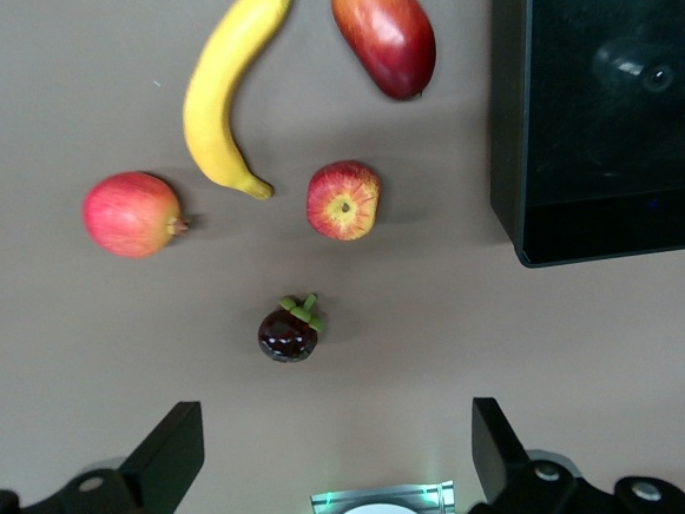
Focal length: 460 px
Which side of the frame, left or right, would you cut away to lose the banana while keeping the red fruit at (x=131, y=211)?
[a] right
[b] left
[a] right
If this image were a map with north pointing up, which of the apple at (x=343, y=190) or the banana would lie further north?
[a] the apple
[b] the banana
[b] the banana
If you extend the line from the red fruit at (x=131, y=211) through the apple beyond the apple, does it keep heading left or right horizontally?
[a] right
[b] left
[a] right
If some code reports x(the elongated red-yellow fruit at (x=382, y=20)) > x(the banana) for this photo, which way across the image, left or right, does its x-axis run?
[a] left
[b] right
[b] right
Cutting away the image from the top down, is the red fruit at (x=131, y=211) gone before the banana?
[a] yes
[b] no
[b] no
